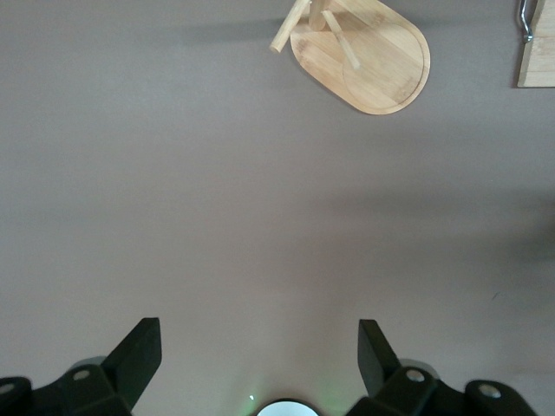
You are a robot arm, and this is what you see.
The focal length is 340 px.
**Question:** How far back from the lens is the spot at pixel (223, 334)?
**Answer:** That's 66.1 centimeters.

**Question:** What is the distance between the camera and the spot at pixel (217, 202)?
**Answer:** I'd estimate 58.1 centimeters.

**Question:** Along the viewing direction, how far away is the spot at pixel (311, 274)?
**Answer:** It's roughly 61.3 centimeters from the lens.

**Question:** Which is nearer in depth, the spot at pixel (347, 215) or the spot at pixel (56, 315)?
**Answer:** That would be the spot at pixel (347, 215).

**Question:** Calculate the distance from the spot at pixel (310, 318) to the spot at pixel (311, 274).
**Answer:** I get 9.4 centimeters.

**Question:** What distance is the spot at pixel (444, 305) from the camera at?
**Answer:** The spot at pixel (444, 305) sits about 62.0 centimeters away.

